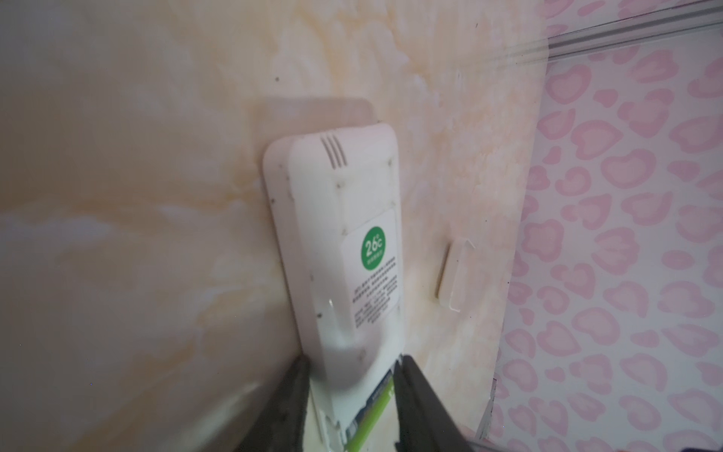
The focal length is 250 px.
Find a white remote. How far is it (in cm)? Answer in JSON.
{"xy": [343, 251], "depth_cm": 7.7}
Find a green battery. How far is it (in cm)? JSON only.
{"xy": [369, 420], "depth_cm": 11.4}
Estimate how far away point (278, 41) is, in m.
0.073
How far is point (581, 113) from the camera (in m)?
0.521
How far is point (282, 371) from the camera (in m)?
0.092
